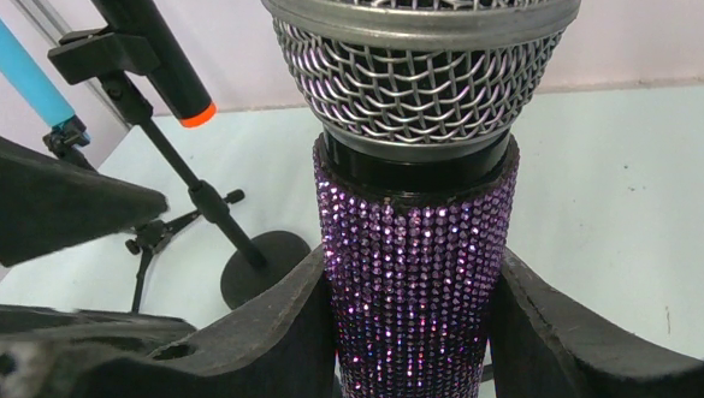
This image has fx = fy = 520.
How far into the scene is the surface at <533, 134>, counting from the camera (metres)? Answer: 0.608 metres.
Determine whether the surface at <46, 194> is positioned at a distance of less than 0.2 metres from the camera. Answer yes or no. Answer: No.
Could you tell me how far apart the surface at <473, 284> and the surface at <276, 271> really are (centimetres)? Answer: 50.4 centimetres.
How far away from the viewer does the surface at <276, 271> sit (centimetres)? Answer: 58.9 centimetres.
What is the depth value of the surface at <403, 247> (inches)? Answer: 3.6 inches.
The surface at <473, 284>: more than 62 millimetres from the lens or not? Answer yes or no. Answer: Yes.
